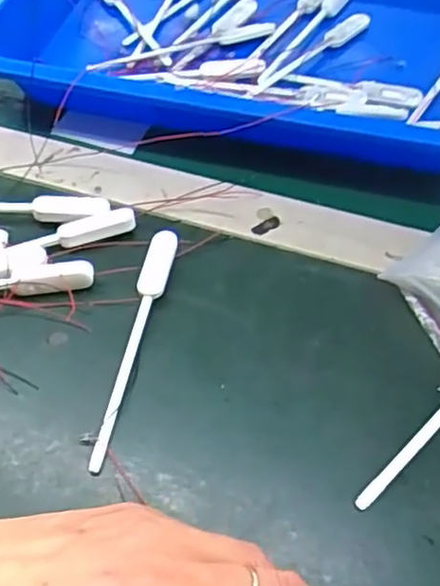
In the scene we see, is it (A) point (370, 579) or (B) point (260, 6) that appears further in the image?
(B) point (260, 6)

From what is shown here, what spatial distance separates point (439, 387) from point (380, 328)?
0.04m

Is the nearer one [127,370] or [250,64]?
[127,370]

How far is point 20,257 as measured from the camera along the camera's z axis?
0.37m

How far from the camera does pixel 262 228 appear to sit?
395 mm

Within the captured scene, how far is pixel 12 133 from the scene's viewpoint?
0.45 m

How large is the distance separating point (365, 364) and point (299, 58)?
24.8cm

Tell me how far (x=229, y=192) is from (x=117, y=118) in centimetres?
10.6

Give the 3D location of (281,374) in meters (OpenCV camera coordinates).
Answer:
(0.031, 0.041, 0.332)

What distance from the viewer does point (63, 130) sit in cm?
46.1

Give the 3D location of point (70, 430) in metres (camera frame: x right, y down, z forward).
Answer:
(-0.072, 0.067, 0.308)

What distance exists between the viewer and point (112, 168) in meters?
0.43

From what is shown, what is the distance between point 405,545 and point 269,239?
18.7cm

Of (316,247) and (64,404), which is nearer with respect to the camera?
(64,404)

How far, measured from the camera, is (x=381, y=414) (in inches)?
12.44

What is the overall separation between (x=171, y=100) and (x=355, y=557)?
0.28 metres

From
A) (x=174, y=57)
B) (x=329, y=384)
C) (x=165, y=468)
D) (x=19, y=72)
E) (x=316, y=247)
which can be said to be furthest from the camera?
(x=174, y=57)

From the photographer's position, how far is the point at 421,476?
295 mm

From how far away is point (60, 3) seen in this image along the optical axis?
0.53 metres

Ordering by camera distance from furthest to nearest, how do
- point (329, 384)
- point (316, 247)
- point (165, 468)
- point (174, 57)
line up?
point (174, 57)
point (316, 247)
point (329, 384)
point (165, 468)

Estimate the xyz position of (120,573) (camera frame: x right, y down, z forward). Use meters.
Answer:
(-0.030, 0.086, 0.193)

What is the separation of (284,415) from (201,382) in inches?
1.76

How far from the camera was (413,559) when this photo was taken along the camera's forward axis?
0.902 feet
